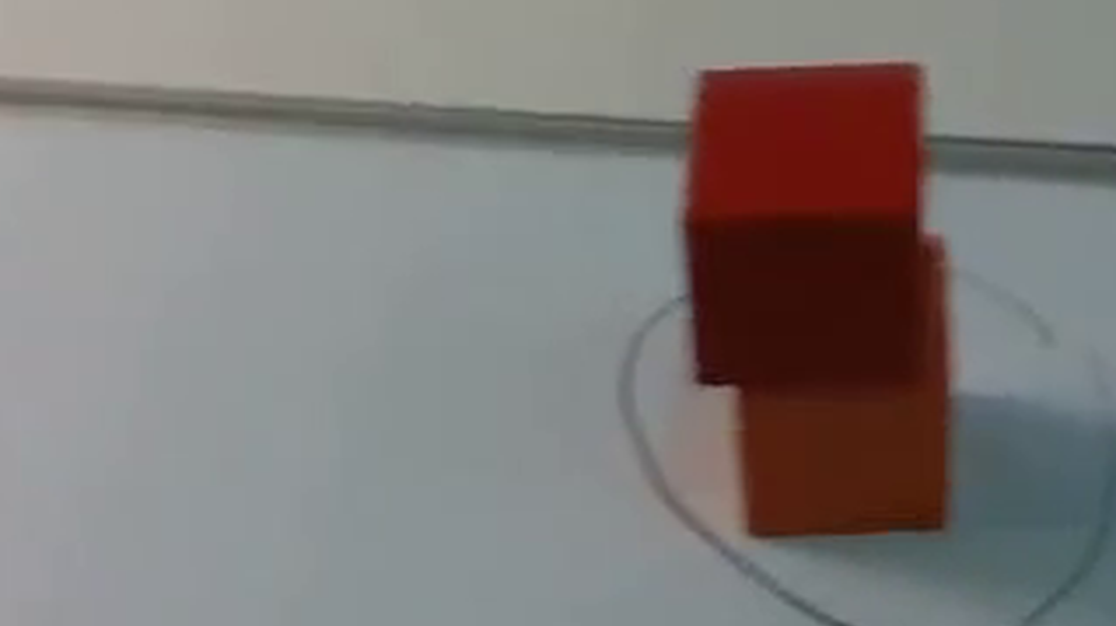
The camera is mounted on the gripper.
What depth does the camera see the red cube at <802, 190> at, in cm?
approx. 43.3 cm
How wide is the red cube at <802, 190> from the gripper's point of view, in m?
approx. 0.047 m
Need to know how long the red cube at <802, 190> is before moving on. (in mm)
approx. 67 mm
